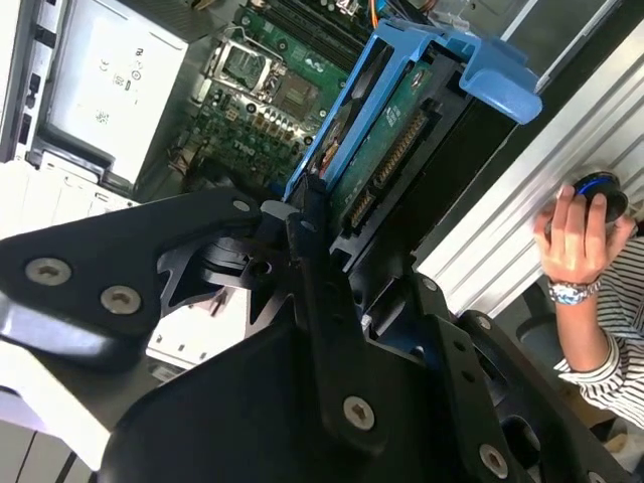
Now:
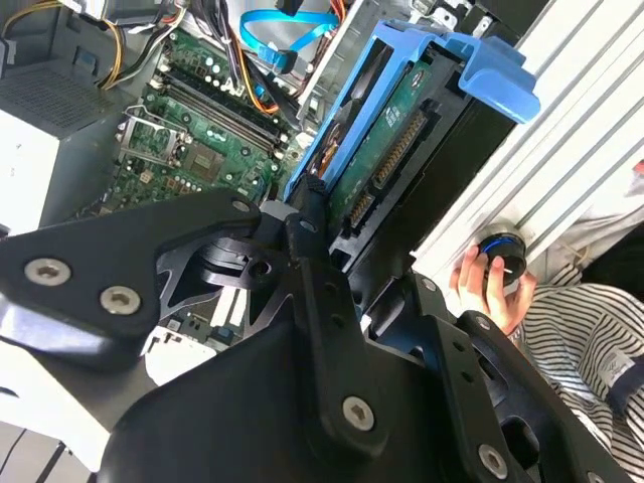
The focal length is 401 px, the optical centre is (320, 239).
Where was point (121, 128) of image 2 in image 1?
[216, 53]
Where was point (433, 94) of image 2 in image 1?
moved
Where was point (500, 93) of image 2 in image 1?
moved
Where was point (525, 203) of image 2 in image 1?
[622, 141]
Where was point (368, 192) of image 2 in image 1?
moved
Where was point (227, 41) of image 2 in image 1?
out of view
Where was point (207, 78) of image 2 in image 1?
out of view
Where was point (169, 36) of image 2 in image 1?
out of view
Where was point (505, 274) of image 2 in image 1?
[607, 211]
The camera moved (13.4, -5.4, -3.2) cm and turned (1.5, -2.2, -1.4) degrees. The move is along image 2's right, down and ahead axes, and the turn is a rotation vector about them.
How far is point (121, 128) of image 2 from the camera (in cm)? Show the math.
In image 1: (216, 53)
Lens distortion: small
Corrected for the turn = (216, 53) rotated by (-1.5, 2.2, 1.4) degrees = (238, 65)
Shift in x = 238 − 121 = 117 px
Pixels from centre = 238 − 320 = -82 px
Depth = (focal length × move right − pixels from centre × move ahead) ÷ shift = (401 × 13.4 − (-82) × (-3.2)) ÷ 117 = (5373.4 − 262.4) ÷ 117 = 5111 ÷ 117 = 43.7 cm
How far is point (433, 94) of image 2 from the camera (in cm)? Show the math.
In image 1: it moved, so can't triangulate
Estimated depth ≈ 11.1 cm
